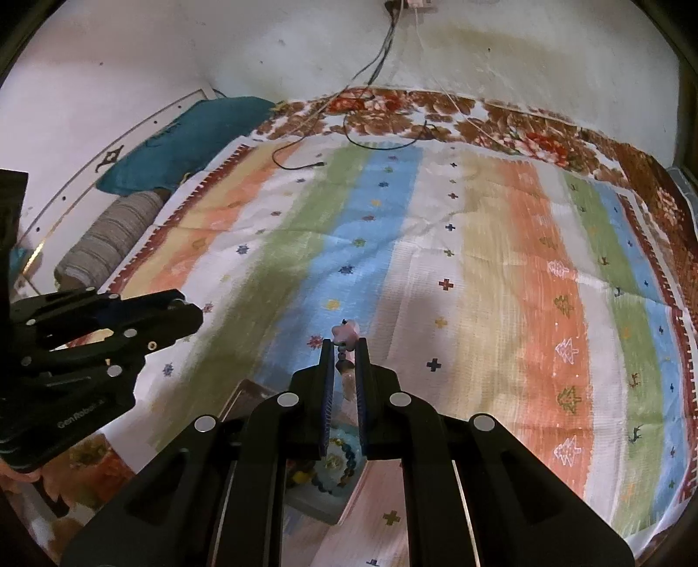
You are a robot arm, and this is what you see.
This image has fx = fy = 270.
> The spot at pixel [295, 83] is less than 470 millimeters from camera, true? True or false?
false
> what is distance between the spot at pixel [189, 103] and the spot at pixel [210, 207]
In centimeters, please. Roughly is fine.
79 centimeters
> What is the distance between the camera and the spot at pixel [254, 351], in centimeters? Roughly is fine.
32 centimeters
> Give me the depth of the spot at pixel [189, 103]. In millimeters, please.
839 millimeters
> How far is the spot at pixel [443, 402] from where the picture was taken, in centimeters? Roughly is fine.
25 centimeters
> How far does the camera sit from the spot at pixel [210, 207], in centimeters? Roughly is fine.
56 centimeters
